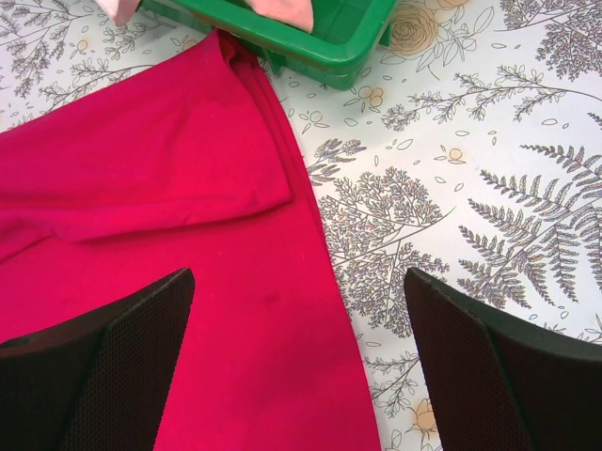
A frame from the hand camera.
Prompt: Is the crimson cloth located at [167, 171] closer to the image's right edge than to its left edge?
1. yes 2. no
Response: 2

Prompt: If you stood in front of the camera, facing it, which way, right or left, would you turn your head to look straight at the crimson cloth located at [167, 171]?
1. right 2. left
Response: 1

